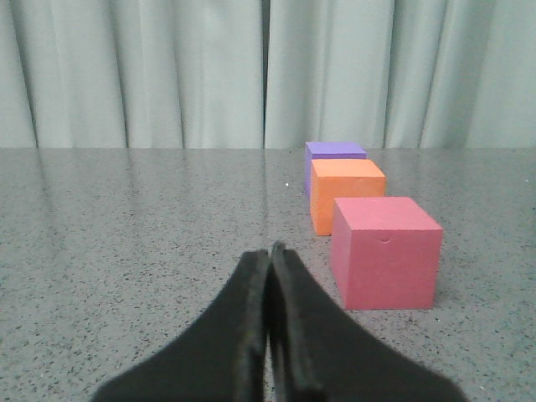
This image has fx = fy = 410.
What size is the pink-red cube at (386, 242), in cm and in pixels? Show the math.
Actual size ≈ 8.2 cm
Opposite edges: (386, 197), (386, 308)
Size in the image = 308 - 197 = 111 px
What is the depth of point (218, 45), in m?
0.678
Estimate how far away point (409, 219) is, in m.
0.278
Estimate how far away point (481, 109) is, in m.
0.724
